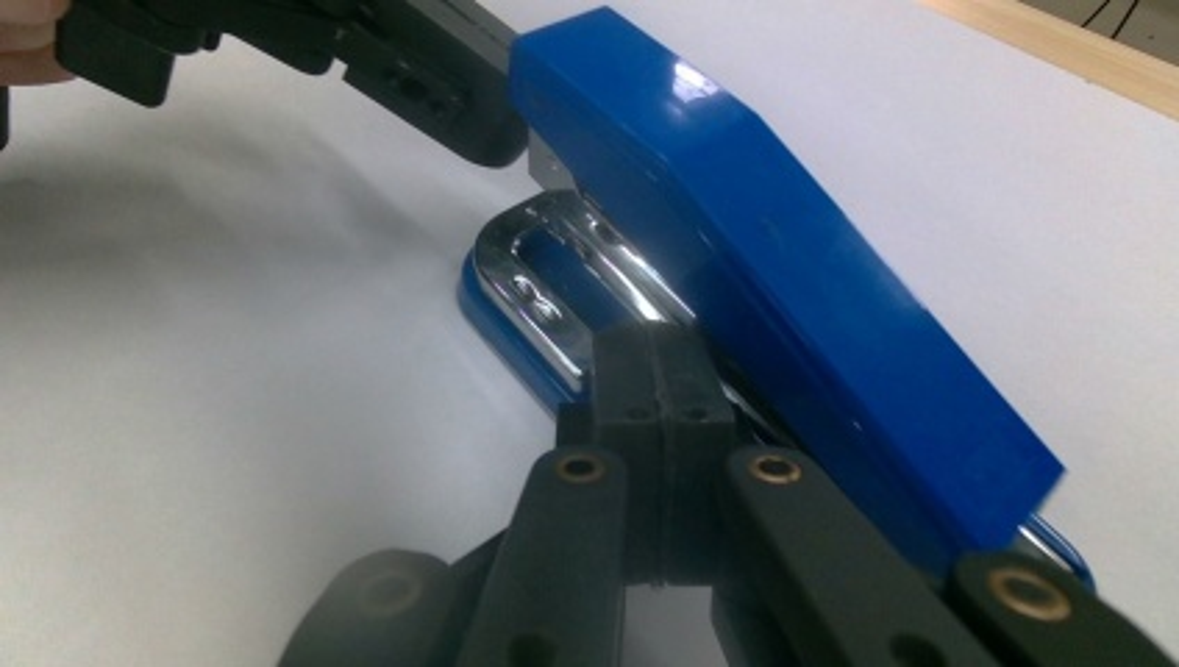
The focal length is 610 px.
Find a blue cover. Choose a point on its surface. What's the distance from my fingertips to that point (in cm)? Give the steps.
Where the fingertips would meet: at (636, 368), depth ~ 11.2 cm
Blue cover: at (893, 409), depth ~ 8.4 cm
Ahead = object depth - fingertip depth = 8.4 - 11.2 = -2.8 cm
Right of the fingertips ~ 3.4 cm
Down from the fingertips ~ 0.4 cm
Distance = sqrt(ahead**2 + right**2 + down**2) = sqrt((-2.8)**2 + 3.4**2 + 0.4**2) = 4.4 cm
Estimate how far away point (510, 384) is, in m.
0.131
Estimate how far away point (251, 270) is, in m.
0.146
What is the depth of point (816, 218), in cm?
9.3
